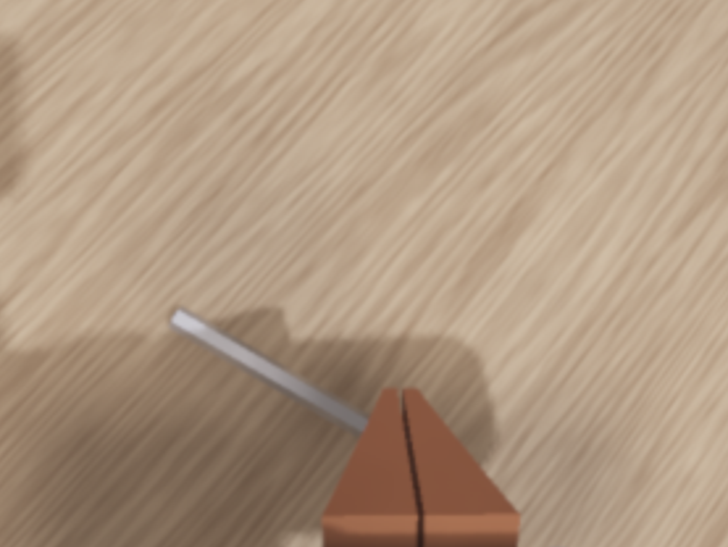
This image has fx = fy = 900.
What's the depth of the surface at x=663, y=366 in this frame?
around 25.2 centimeters
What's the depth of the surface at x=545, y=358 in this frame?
around 24.8 centimeters
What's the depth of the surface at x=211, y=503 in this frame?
around 22.9 centimeters
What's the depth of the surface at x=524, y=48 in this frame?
around 26.2 centimeters
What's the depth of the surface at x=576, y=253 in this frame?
around 25.4 centimeters
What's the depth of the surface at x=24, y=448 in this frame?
around 22.5 centimeters
